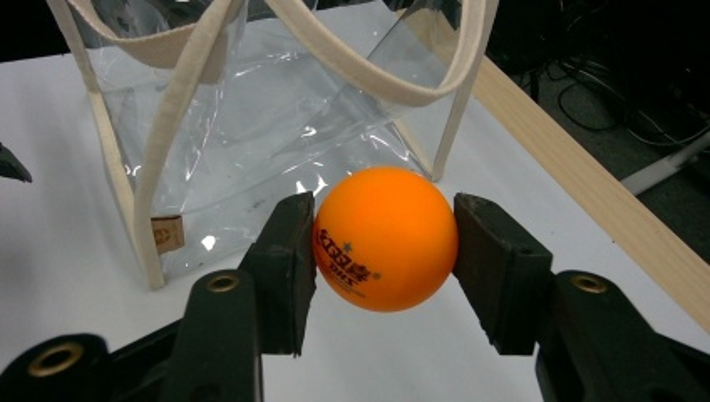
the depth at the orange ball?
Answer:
The camera is 74 mm from the orange ball.
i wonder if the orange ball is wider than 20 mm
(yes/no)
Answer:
Yes
